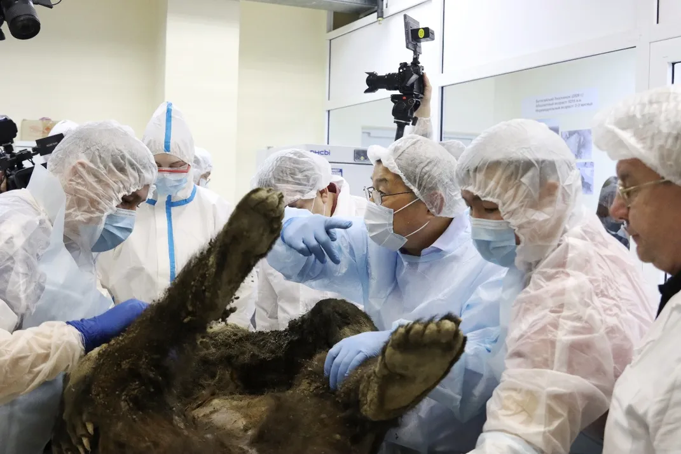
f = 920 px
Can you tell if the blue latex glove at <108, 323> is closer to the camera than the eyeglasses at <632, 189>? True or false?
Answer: False.
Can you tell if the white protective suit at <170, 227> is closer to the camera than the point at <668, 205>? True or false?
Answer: False.
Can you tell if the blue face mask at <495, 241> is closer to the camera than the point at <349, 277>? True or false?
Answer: True.
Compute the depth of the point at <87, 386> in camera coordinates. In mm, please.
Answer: 2002
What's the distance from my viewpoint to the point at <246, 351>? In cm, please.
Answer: 225.7
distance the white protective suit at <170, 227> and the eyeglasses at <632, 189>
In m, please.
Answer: 1.931
